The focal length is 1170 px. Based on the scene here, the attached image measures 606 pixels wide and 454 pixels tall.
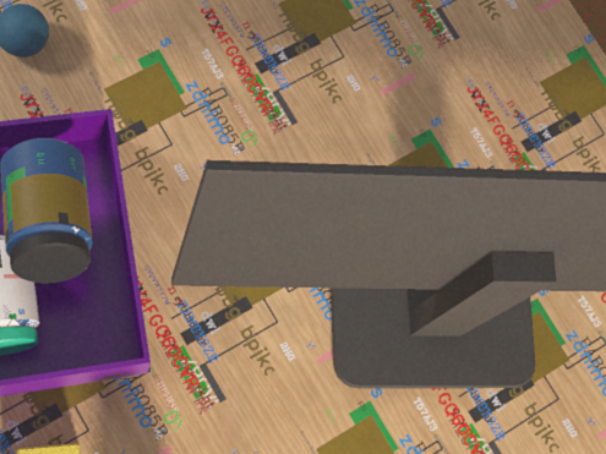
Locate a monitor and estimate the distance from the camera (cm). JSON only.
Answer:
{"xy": [486, 251], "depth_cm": 98.7}

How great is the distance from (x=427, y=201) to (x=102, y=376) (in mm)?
455

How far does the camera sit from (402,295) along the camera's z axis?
1244 mm

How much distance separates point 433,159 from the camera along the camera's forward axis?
51.25 inches

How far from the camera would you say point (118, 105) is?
1254 millimetres

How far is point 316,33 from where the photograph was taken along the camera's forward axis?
131.7 centimetres

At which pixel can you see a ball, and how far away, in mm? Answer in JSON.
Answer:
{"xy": [21, 29], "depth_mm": 1201}

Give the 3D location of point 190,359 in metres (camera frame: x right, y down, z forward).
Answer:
(-0.116, 0.136, 1.197)

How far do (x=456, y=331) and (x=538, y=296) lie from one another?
12.4 cm

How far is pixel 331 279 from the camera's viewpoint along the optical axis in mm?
1081

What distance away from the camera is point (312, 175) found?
769 mm

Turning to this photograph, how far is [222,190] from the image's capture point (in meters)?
0.796

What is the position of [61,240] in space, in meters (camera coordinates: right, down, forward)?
(-0.220, 0.012, 1.062)

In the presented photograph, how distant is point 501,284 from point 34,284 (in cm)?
48.3

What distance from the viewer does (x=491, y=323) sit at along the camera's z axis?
1253 mm
